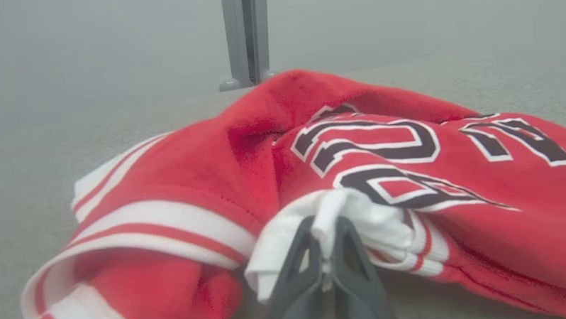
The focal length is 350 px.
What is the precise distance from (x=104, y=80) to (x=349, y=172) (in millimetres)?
547

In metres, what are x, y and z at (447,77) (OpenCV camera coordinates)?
(0.171, -0.086, 0.354)

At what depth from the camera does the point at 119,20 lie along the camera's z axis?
0.52 m

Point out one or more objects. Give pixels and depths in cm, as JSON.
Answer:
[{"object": "jersey", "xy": [518, 214], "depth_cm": 11.0}]

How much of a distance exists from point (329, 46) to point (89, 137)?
1.571 feet

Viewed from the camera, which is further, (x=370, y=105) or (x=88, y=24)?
(x=88, y=24)

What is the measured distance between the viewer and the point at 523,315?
15.1cm

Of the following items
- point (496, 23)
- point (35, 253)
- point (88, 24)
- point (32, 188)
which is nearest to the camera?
point (35, 253)

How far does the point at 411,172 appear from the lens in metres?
0.12

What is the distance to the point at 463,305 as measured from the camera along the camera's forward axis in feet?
0.51

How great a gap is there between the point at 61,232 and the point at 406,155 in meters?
0.18

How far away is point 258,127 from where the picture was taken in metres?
0.14

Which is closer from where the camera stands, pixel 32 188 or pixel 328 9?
pixel 32 188

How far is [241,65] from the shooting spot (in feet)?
2.03

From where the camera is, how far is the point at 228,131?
0.13 m

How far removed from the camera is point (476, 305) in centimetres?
15.5

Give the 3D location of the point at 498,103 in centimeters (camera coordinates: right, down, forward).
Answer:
(20.2, -5.4, 31.0)

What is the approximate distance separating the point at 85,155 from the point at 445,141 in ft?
0.76
